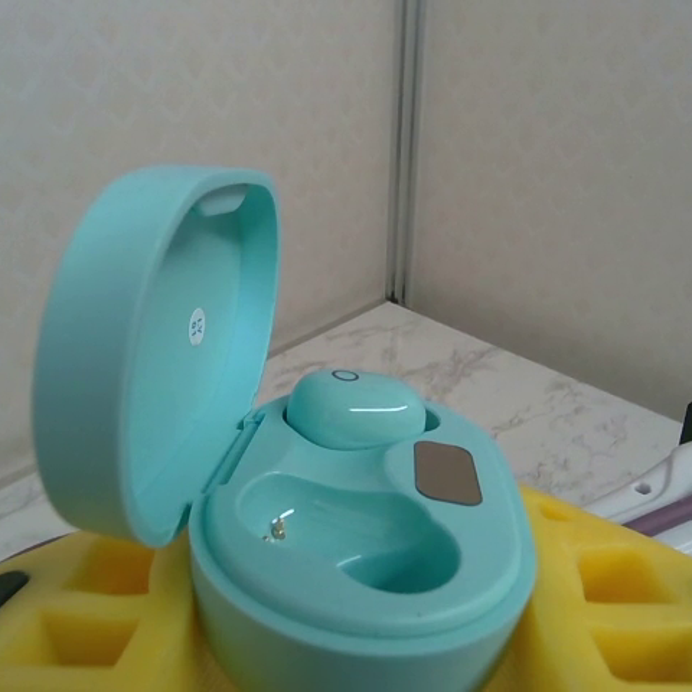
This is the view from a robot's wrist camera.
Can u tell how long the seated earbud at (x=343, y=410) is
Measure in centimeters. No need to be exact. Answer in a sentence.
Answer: The length of the seated earbud at (x=343, y=410) is about 2 cm.
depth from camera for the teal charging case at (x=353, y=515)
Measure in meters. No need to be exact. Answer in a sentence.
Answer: The depth of the teal charging case at (x=353, y=515) is 0.07 m.
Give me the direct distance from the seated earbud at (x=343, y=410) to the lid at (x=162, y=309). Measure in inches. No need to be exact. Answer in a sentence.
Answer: The Euclidean distance from the seated earbud at (x=343, y=410) to the lid at (x=162, y=309) measures 1 in.
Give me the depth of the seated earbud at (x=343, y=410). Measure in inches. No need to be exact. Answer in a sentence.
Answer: Looking through the camera, the seated earbud at (x=343, y=410) is about 3 in away.
